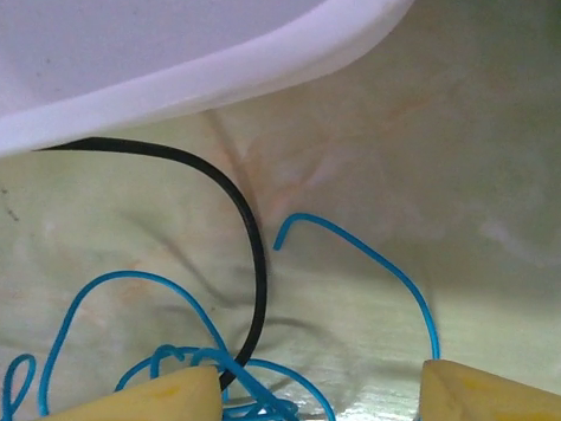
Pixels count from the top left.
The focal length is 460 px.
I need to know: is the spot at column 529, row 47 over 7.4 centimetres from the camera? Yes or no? yes
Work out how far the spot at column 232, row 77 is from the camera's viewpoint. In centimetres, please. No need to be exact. 6 centimetres
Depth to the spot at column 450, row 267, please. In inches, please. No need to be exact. 5 inches
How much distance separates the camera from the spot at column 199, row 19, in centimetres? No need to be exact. 13 centimetres
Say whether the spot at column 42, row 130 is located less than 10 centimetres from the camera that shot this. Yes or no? yes
